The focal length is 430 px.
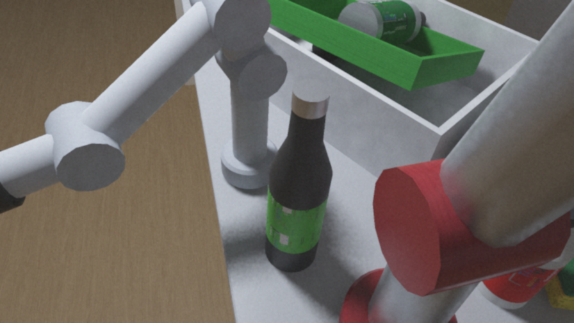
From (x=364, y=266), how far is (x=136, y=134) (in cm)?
156.6

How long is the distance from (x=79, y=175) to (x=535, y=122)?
13.91 inches

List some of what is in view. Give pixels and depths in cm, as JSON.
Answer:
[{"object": "bottle", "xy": [384, 20], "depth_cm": 59.8}, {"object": "tray", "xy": [377, 50], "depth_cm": 55.7}]

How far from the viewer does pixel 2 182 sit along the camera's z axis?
370 millimetres

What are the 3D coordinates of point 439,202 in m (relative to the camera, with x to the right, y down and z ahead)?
(0.090, 0.024, 0.253)

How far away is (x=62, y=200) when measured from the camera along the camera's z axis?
1589mm

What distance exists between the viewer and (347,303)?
0.425m

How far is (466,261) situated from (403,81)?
33.3 cm

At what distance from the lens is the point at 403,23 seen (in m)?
0.637

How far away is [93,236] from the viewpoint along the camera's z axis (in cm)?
149.3

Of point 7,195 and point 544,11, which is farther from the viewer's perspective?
point 544,11

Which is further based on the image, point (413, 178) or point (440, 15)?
point (440, 15)

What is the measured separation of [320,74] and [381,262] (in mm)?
253

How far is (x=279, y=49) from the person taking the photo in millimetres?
609

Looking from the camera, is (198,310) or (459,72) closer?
(459,72)

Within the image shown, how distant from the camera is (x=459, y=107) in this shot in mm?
706

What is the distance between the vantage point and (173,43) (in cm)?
38.3

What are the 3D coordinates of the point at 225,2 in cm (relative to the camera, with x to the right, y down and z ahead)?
(-5.3, -13.5, 36.6)
